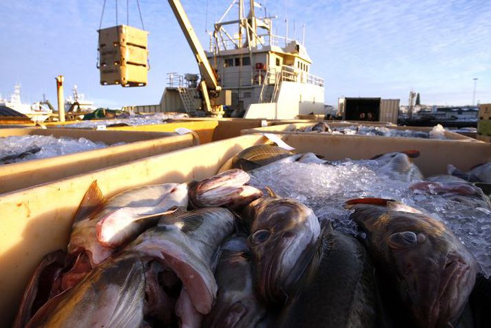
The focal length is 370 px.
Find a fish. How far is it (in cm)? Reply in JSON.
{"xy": [120, 217], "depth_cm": 92.9}
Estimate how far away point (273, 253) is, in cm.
87.0
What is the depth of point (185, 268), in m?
0.814
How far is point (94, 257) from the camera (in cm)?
88.8
